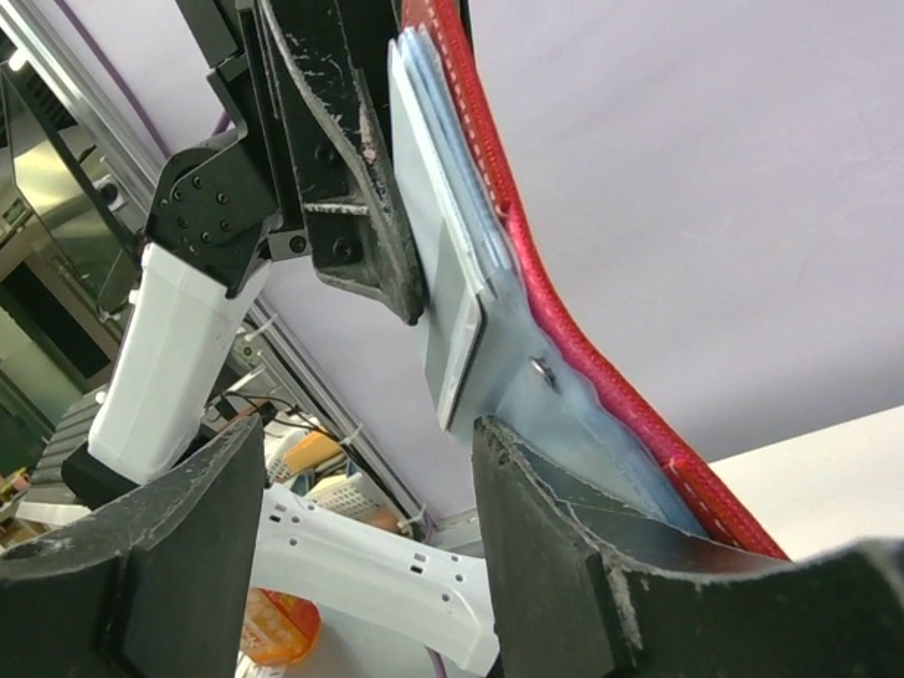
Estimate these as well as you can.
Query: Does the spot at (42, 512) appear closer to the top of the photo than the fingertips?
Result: no
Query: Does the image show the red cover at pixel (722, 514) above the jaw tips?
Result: no
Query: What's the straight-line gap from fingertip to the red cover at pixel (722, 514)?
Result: 7.7 cm
